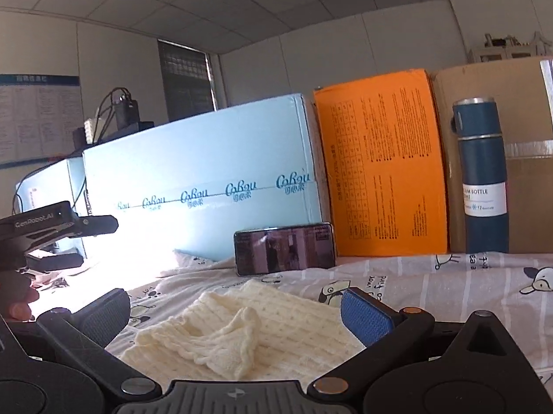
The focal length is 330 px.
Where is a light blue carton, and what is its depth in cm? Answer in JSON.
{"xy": [200, 157], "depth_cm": 55.2}
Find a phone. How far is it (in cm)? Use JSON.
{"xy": [285, 248], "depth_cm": 50.9}
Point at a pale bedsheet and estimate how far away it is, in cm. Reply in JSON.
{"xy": [464, 293], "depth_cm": 26.3}
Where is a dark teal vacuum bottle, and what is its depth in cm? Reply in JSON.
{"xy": [481, 179], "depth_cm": 31.3}
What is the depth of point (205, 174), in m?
0.554
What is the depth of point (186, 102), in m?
3.911
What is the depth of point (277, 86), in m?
4.122
